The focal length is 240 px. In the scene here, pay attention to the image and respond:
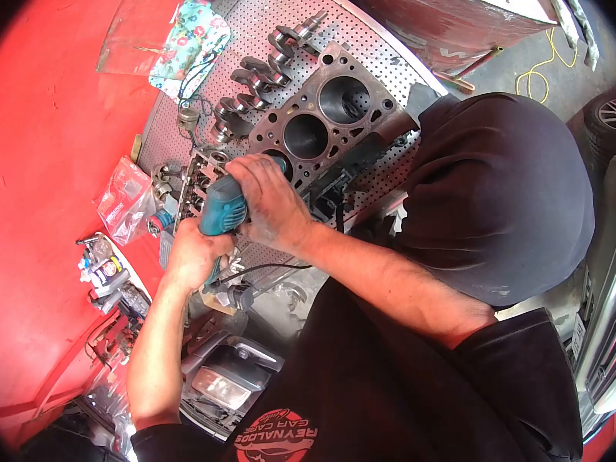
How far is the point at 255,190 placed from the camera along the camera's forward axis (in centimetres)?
27.2

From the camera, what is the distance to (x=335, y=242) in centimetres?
29.3

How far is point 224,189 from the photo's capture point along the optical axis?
0.25 meters

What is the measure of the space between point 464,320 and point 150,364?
361 mm

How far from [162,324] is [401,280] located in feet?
0.93

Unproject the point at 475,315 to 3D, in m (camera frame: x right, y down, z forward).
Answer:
(0.161, 0.080, 0.176)

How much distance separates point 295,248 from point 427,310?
180 mm

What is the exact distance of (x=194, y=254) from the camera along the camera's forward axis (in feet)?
0.83

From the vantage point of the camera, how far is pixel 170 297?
0.797 ft

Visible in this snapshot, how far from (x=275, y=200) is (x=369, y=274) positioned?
0.14m

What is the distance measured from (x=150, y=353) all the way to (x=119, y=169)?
0.90 meters

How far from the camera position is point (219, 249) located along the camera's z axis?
270mm

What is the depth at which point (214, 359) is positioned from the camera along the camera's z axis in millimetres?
1391

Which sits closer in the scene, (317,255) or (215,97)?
(317,255)

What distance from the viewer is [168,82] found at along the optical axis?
1.889ft

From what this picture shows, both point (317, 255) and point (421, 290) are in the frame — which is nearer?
point (421, 290)

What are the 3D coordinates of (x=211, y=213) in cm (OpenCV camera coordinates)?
(-11.2, -2.1, 26.0)

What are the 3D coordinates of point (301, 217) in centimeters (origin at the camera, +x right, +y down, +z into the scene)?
(-0.9, -1.7, 31.7)

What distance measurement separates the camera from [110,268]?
0.75 m

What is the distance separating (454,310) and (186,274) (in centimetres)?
29.6

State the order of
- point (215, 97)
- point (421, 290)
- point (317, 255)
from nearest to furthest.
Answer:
1. point (421, 290)
2. point (317, 255)
3. point (215, 97)

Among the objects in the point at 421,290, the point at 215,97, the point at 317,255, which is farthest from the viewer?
the point at 215,97
